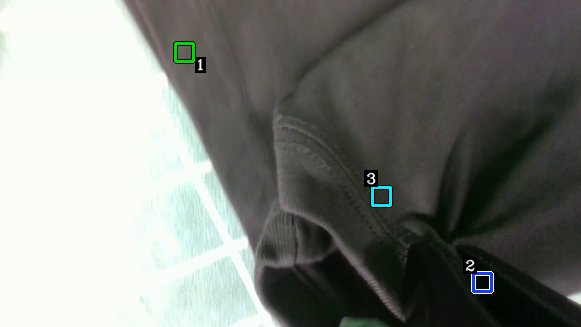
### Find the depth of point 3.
6.1 in.

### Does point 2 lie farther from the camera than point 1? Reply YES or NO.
NO.

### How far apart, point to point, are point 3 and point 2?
2.4 in.

